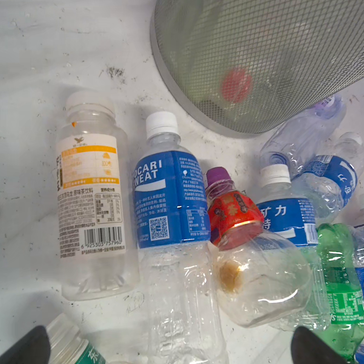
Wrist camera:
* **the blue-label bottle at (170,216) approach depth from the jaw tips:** 100mm
